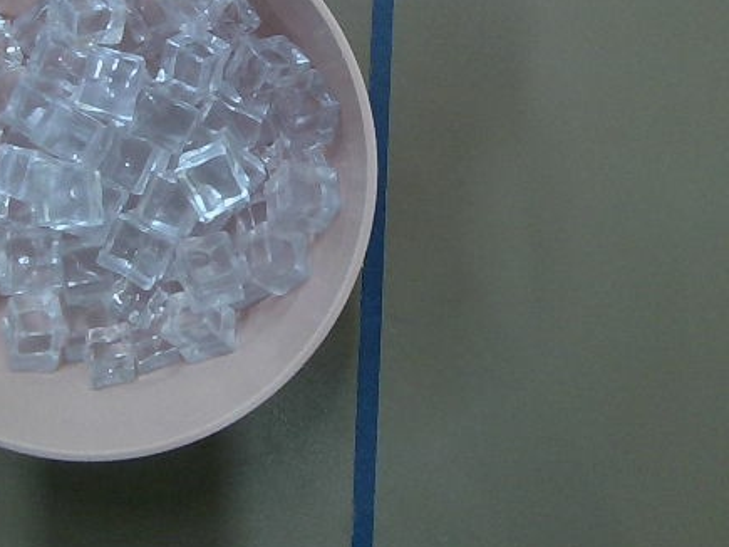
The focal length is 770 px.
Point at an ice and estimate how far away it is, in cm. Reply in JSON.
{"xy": [36, 326], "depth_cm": 31.9}
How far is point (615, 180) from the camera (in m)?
0.359
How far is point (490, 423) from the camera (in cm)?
35.9
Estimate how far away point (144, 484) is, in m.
0.363
